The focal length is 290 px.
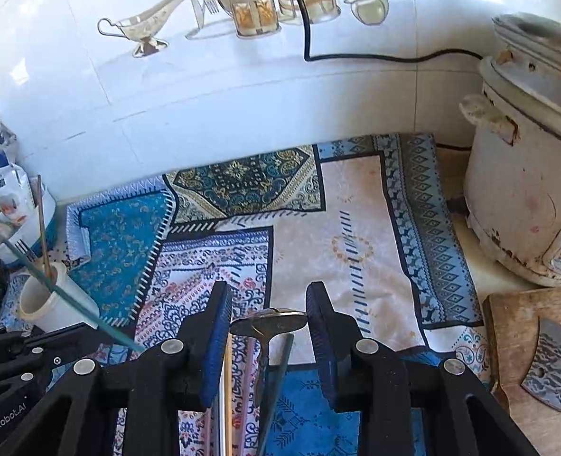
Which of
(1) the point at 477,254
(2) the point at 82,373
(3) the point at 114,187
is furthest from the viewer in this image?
(3) the point at 114,187

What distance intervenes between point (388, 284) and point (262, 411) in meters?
0.188

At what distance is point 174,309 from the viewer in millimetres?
338

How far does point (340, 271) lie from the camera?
33.3cm

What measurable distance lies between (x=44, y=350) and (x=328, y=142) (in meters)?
0.399

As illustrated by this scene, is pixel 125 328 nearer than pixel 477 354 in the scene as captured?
No

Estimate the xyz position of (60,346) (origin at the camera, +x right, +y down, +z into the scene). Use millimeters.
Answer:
(-125, 70, 123)

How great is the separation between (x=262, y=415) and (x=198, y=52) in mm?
416

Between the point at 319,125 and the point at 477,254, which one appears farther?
the point at 319,125

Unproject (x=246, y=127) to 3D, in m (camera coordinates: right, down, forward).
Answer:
(-0.048, -0.141, 0.393)

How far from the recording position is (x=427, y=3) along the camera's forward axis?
243 mm

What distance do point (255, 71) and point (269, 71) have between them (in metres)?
0.018

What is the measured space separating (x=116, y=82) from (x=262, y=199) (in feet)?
0.941

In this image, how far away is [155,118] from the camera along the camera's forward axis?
38.1cm

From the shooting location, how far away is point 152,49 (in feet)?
0.993

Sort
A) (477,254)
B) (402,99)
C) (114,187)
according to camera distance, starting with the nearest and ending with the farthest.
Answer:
(477,254) → (402,99) → (114,187)

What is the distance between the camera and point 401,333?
0.866ft

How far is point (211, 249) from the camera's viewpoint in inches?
15.54

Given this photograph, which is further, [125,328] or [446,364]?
[125,328]

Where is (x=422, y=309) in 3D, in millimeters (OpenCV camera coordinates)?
(153, 88, 281)

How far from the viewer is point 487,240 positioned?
0.287 meters

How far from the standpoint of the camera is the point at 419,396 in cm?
6.5

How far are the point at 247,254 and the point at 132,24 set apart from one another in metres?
0.345
